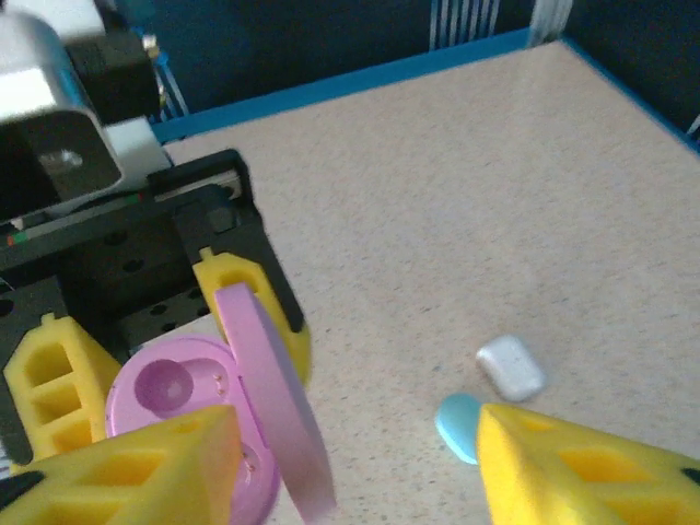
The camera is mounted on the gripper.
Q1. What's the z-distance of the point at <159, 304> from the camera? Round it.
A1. 16 cm.

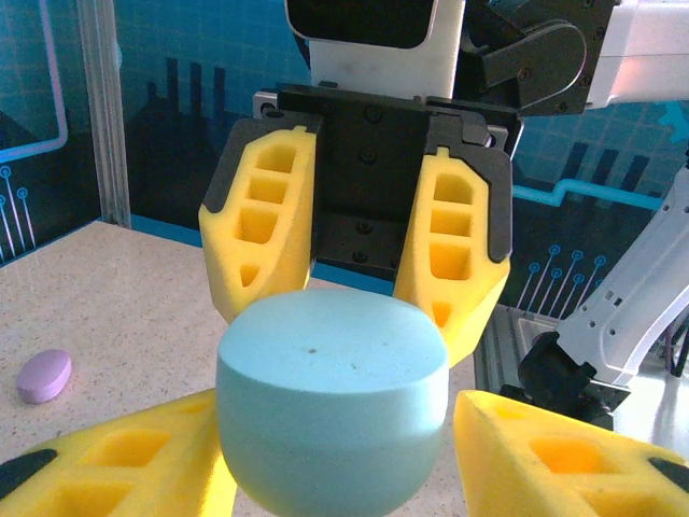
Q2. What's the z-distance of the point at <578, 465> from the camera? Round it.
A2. 7 cm.

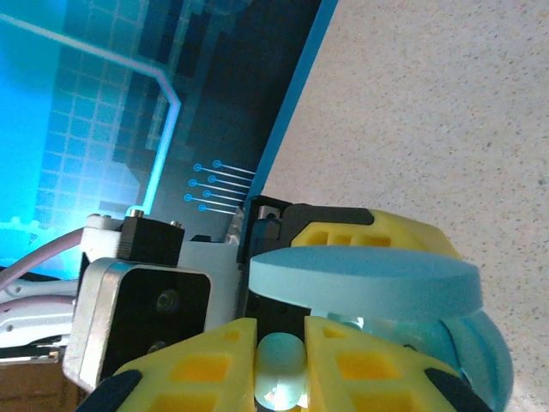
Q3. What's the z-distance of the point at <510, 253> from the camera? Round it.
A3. 31 cm.

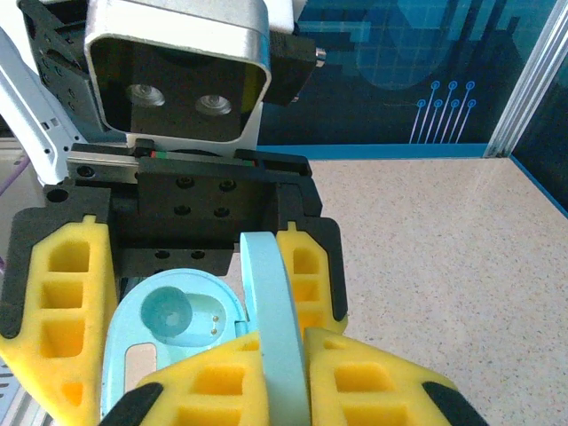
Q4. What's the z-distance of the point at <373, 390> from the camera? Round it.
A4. 7 cm.

